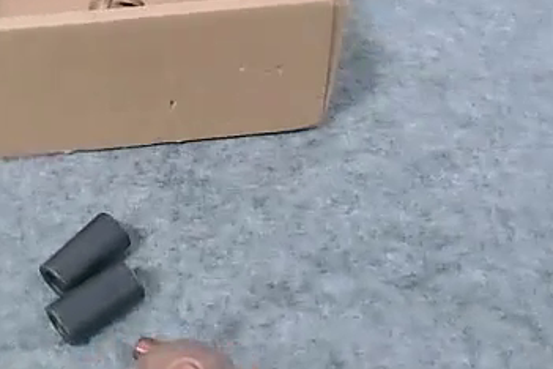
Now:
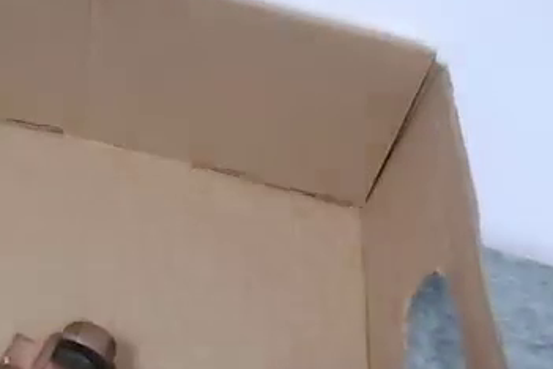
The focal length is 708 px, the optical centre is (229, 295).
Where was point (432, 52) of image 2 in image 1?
out of view
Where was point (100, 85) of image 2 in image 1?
out of view
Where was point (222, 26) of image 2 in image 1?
out of view
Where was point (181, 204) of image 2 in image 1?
out of view
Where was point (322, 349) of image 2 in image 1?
out of view
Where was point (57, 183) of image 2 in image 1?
out of view
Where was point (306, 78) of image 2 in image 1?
out of view
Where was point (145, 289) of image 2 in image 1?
out of view
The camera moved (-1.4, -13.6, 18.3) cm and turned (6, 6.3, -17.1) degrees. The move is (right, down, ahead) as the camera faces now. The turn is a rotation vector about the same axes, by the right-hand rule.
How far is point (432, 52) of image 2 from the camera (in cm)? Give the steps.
In image 1: out of view, so can't triangulate
Estimated depth: about 22.8 cm
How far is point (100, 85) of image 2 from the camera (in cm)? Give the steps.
In image 1: out of view, so can't triangulate
Estimated depth: about 24.5 cm
